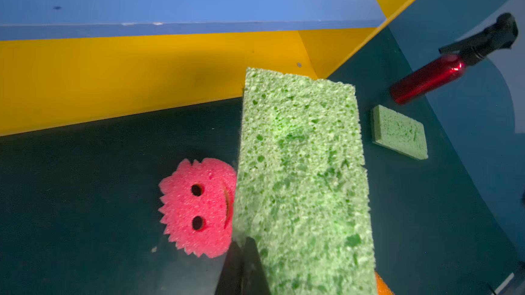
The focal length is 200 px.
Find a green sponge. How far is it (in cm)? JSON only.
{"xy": [302, 208], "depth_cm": 9.6}
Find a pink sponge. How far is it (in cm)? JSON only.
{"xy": [197, 198], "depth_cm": 22.4}
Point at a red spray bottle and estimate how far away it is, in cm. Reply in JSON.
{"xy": [463, 54], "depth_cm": 34.4}
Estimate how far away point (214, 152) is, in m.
0.28
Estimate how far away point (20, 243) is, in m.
0.20
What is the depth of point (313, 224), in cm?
9.3
